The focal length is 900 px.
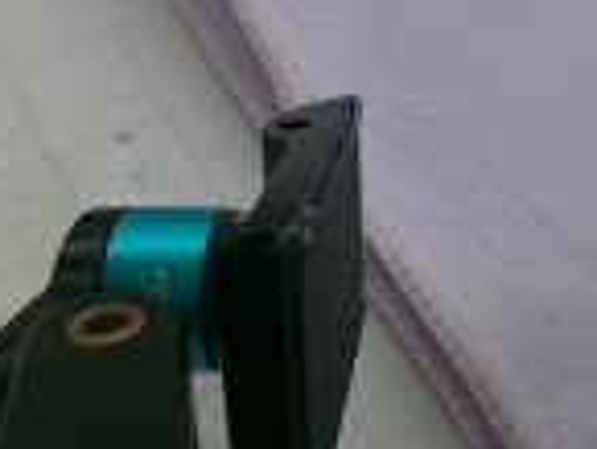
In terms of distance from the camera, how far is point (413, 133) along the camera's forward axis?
0.524ft

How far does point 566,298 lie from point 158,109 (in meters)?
0.075

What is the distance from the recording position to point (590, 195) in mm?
155

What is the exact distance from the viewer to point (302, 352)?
7.4cm

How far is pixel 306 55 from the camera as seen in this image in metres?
0.163

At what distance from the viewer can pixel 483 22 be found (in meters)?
0.179

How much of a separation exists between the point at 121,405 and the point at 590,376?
0.091 metres

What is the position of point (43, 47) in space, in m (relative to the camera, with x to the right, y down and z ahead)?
(-0.044, -0.031, 0.163)

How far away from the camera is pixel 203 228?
81 millimetres

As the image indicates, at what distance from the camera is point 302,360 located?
0.074m

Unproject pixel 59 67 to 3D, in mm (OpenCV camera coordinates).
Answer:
(-40, -27, 161)

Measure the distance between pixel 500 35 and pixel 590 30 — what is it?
0.070 ft

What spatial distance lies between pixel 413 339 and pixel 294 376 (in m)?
0.063

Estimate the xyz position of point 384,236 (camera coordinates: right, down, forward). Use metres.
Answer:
(0.013, 0.002, 0.134)

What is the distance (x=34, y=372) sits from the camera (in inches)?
2.62

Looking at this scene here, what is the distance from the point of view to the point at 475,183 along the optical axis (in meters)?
0.154

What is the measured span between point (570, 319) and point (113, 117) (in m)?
0.082
